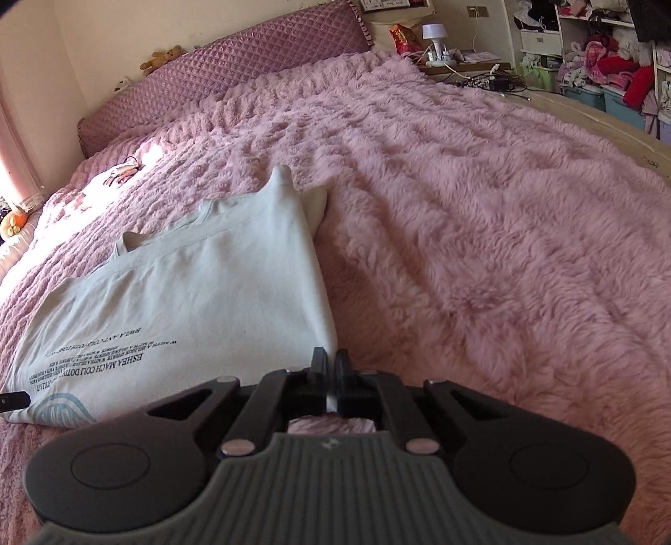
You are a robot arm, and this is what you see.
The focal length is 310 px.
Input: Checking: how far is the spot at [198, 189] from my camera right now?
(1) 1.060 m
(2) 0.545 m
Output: (2)
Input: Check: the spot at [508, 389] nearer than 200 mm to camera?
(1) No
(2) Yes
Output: (2)
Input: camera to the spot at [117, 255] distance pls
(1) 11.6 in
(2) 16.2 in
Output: (2)
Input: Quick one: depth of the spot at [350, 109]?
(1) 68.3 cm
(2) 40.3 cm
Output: (1)
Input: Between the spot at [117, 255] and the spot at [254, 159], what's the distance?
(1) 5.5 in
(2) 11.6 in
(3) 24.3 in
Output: (2)
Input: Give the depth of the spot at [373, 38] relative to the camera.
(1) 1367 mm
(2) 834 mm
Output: (1)
